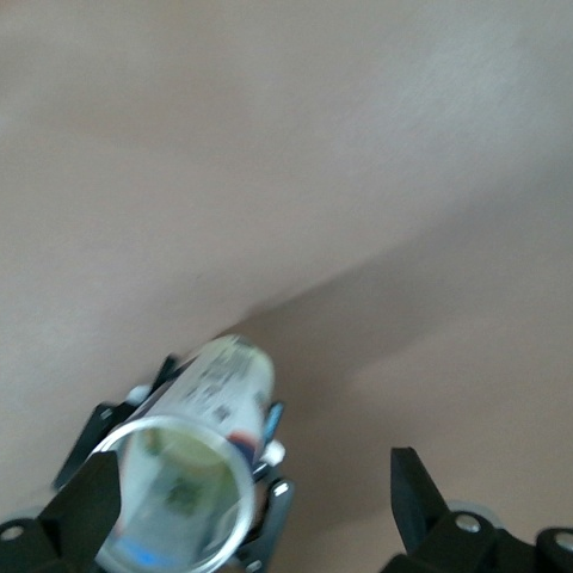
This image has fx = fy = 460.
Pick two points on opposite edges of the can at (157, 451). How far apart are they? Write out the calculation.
Actual size ~ 6.8 cm
Edges: (100, 443), (252, 466)
Size in the image = sqrt((252 - 100)**2 + (466 - 443)**2) = 154 px
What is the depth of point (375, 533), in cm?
41.8
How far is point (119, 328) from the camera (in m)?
0.400
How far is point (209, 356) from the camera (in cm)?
30.0
